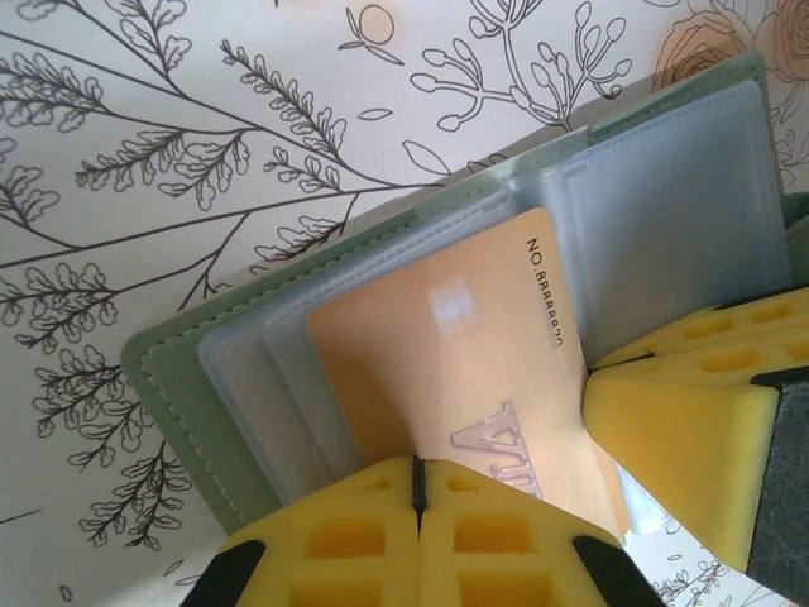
**Before grasping the tan-orange credit card, what lateral and vertical alignment move is needed? A rough figure will do.**
1 centimeter right; 2 centimeters up.

**I'd like the distance from the camera to the tan-orange credit card. A rough figure will do.**
10 centimeters.

